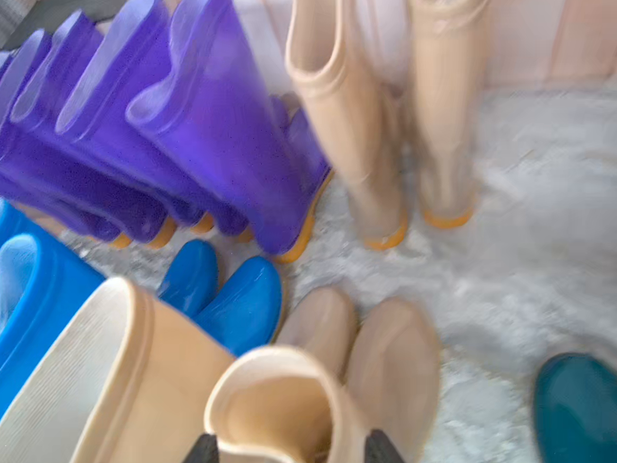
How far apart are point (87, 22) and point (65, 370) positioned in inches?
14.87

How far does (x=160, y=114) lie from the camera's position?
254 mm

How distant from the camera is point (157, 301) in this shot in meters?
0.19

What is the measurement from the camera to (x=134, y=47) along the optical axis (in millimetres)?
321

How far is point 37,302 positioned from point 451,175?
0.33m

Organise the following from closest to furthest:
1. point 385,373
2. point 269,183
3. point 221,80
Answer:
point 221,80
point 385,373
point 269,183

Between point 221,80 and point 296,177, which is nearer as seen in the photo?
point 221,80

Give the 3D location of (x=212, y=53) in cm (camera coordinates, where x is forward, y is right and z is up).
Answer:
(29.3, -7.9, 13.4)

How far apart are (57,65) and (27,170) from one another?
10.9cm

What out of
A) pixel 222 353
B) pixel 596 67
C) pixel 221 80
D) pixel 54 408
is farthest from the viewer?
pixel 596 67

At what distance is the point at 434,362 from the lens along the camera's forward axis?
345mm

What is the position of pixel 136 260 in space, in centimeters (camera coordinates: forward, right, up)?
(59.2, -29.5, -4.7)

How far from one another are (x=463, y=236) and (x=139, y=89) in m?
0.37

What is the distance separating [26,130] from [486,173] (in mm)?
505

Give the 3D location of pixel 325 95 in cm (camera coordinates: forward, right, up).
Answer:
(22.5, 0.9, 7.8)

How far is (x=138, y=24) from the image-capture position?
32.3 centimetres

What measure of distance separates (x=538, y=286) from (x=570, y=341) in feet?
0.18

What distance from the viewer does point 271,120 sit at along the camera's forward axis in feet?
1.20

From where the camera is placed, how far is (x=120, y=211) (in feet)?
1.61

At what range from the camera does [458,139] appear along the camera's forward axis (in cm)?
28.5

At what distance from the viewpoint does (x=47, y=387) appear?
18.2 centimetres

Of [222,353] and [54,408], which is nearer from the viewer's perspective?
[54,408]
